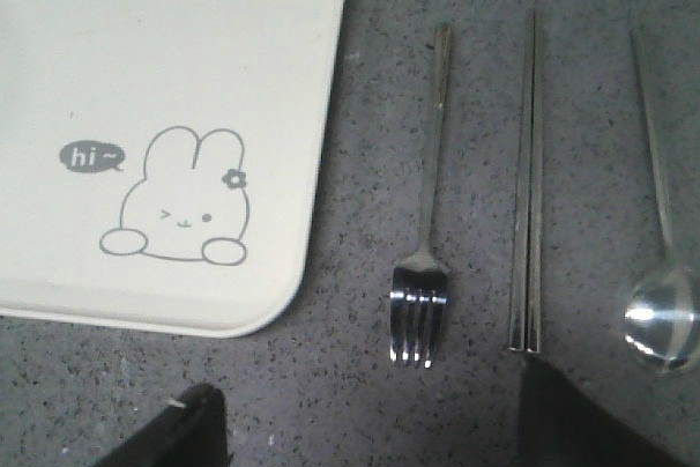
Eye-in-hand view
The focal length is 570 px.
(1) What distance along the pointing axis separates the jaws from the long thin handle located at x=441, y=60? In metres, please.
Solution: 0.218 m
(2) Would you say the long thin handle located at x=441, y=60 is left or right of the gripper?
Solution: Right
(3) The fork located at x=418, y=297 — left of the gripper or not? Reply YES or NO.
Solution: NO
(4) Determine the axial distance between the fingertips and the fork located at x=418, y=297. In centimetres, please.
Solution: 13.1 cm
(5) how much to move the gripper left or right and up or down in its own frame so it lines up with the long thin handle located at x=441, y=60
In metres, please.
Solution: 0.035 m to the right / 0.066 m up
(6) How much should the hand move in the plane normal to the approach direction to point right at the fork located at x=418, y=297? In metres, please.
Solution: 0.020 m to the right / 0.031 m down
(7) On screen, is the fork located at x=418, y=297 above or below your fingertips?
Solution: Above
